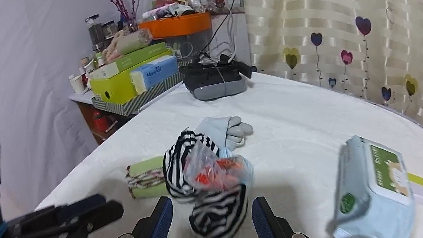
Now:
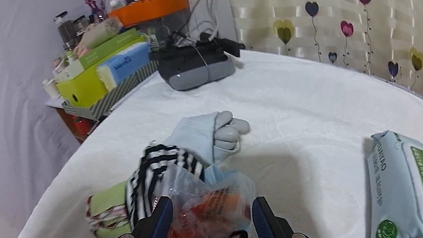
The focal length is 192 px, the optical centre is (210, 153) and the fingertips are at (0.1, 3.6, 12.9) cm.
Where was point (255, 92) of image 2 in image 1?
[260, 106]
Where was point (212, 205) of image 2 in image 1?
[225, 163]
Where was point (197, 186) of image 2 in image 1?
[214, 157]
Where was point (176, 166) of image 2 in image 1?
[201, 143]
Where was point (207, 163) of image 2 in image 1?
[222, 147]
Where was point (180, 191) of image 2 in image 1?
[203, 158]
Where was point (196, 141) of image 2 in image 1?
[214, 133]
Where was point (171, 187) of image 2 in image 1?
[197, 155]
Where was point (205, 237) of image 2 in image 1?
[219, 184]
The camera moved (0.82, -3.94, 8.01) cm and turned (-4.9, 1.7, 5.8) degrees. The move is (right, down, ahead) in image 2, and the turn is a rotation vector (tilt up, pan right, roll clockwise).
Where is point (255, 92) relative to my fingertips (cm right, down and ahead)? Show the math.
Match in image 1: (260, 106)
Lens distortion: small
Without the rotation = (260, 106) rotated by (4.9, -1.7, -5.8) degrees = (249, 84)
Parallax in y = 84 − 92 = -8 px, too small to triangulate
Depth by eye ≈ 29.3 cm
Right of the camera ≈ 7.2 cm
Down from the camera ≈ -9.9 cm
Offset = (right, down, depth) − fingertips = (7.2, -9.9, 29.3) − (0.1, 3.6, 12.9) = (7.1, -13.5, 16.4) cm
Between the fingers? no
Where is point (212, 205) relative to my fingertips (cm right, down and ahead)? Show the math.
Match in image 1: (225, 163)
Lens distortion: small
Without the rotation = (225, 163) rotated by (4.9, -1.7, -5.8) degrees = (219, 145)
Parallax in y = 145 − 205 = -60 px
Pixels from centre = 145 − 153 = -8 px
Depth = (focal length × move down − pixels from centre × move ahead) ÷ parallax = (192 × (-3.94) − (-8) × 8.01) ÷ (-60) = (-756.48 − (-64.08)) ÷ (-60) = -692.4 ÷ (-60) = 11.5 cm
Right of the camera = (x − centre x) × depth ÷ focal length = (212 − 210) × 11.5 ÷ 192 = 0.1 cm
Down from the camera = (y − centre y) × depth ÷ focal length = (205 − 153) × 11.5 ÷ 192 = 3.1 cm
Offset = (right, down, depth) − fingertips = (0.1, 3.1, 11.5) − (0.1, 3.6, 12.9) = (0.0, -0.5, -1.4) cm
Between the fingers? yes
